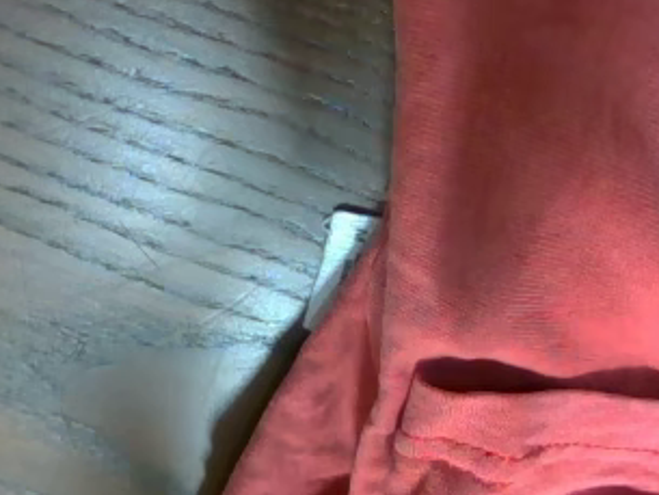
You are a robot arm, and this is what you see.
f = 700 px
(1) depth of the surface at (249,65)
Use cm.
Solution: ~13.8 centimeters.
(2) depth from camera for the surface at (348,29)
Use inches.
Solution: ~5.3 inches.
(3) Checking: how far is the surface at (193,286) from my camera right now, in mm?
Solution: ~161 millimeters.
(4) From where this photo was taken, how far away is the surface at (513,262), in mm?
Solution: ~138 millimeters.
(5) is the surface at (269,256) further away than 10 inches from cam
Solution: Nope.
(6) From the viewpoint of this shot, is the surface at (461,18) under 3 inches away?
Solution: Nope.
